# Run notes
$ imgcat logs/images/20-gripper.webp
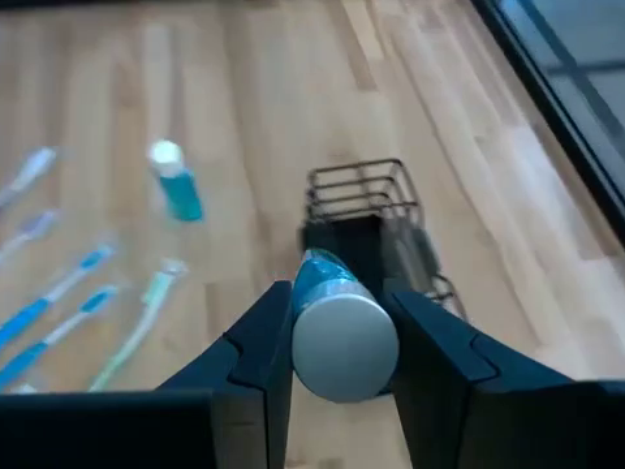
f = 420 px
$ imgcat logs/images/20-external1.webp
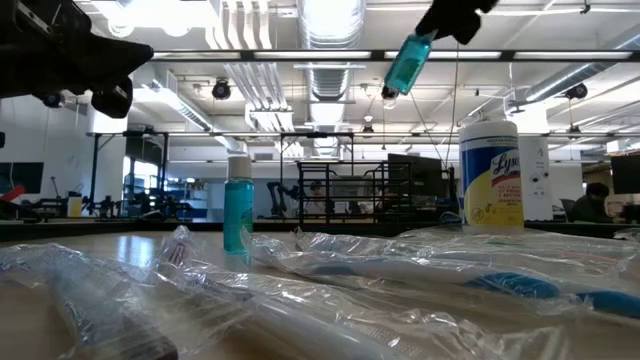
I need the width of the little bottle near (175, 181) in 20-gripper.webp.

2.8 cm

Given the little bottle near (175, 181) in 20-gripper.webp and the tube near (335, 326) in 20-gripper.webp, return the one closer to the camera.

the tube

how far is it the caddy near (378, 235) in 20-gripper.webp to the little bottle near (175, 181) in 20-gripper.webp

18.2 cm

